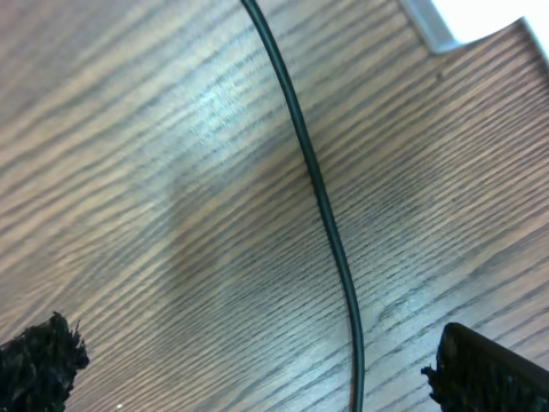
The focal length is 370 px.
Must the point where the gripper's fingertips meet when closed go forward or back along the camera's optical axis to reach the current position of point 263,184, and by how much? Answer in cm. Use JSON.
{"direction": "forward", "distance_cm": 6.7}

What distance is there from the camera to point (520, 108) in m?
0.152

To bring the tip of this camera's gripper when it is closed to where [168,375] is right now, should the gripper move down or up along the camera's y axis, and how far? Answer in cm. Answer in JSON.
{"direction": "down", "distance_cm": 5.1}

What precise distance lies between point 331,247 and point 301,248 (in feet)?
0.043

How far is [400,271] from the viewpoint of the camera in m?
0.169

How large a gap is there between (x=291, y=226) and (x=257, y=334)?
0.184 feet

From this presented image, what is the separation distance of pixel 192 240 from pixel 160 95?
65mm

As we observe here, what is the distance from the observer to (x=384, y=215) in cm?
16.3

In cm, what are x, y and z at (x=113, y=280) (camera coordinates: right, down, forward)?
(-7.6, 3.6, 17.3)

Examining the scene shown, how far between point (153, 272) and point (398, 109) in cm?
13.0

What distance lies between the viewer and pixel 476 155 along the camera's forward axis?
0.514 feet

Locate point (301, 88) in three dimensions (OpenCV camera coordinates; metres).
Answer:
(0.011, -0.048, 0.152)

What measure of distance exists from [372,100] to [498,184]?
6.5 cm

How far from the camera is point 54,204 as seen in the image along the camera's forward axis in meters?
0.165

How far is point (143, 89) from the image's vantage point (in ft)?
0.502

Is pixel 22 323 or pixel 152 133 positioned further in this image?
pixel 22 323

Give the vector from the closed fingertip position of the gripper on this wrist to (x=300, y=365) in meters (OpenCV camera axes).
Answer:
(0.016, 0.043, 0.086)

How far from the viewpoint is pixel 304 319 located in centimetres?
17.5

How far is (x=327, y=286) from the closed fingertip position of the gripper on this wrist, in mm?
81

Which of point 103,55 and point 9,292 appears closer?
point 103,55

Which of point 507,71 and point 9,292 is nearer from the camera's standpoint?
point 507,71

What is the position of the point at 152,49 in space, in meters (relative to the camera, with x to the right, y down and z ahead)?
(-0.050, -0.064, 0.150)

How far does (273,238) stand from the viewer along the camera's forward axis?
16.7 centimetres

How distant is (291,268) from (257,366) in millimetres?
54

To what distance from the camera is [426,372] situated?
0.177 m
